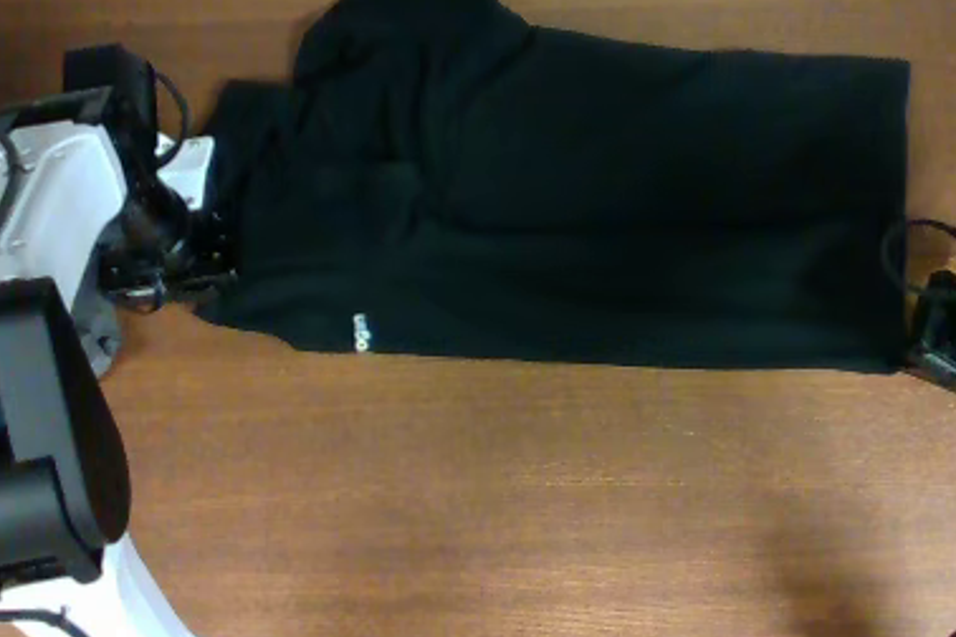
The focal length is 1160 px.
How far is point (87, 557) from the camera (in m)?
0.515
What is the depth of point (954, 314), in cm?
83.3
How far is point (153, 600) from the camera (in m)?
0.624
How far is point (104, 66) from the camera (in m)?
0.762
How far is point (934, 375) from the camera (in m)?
0.846
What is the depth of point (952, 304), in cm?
83.5
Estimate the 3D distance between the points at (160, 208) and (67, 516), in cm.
30.4
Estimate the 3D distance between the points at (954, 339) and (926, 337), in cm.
2.5
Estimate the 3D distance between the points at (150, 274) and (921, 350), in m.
0.551
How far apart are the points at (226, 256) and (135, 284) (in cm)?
6.8
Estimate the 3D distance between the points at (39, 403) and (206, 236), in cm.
35.7
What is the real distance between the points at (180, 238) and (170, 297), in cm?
6.2
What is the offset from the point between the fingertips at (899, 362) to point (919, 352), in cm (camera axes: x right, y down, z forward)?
-1.6, -1.9, -9.9
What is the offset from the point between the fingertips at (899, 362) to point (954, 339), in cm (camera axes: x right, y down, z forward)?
0.9, -2.8, -9.9
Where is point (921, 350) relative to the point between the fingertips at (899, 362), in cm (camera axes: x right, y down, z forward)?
-1.5, -2.1, -10.2
